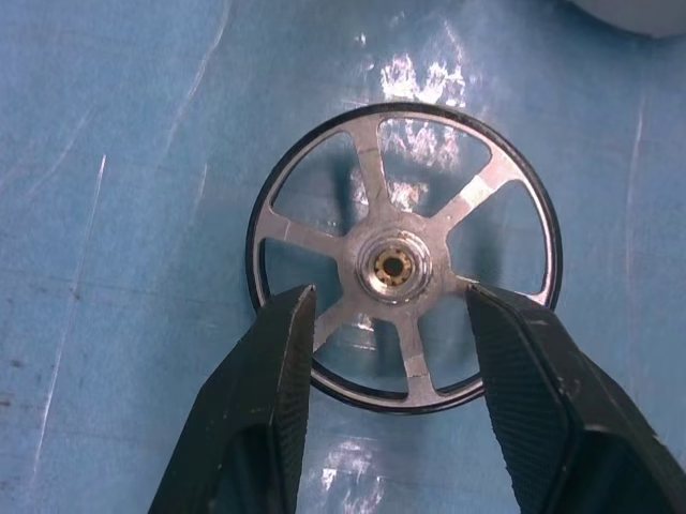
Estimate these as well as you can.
Q: depth check: the surface at (549, 313) vs the surface at (427, 162), which is farther
A: the surface at (427, 162)
Q: depth check: the surface at (621, 32) vs the surface at (530, 487), which is farther
A: the surface at (621, 32)
Q: depth check: the surface at (213, 201) vs the surface at (298, 410), which is farther
A: the surface at (213, 201)
Q: Camera distance of the surface at (152, 202), in centimeters? Roughly is fine.
A: approximately 13 centimeters
Q: How far is the surface at (298, 410) located from the surface at (621, 32), in centimeters? Roughly is fine.
A: approximately 16 centimeters
Q: Estimate how far the surface at (213, 201) lies from the surface at (530, 487) in the physical scene. Measure in centimeters. Roughly is fine.
A: approximately 11 centimeters
Q: Measure how far the surface at (549, 313) and the surface at (152, 202) are from each other. Measure in centimeters. Roughly is fine.
A: approximately 12 centimeters
